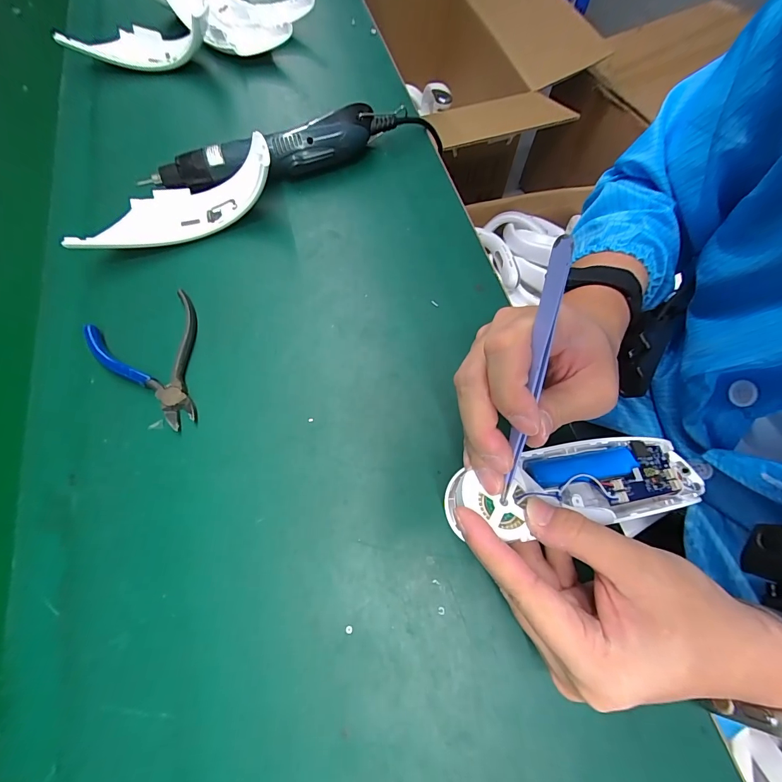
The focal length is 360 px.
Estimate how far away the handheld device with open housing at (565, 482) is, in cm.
23.4
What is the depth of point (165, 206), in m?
0.30
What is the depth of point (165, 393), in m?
0.28
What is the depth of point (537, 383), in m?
0.17
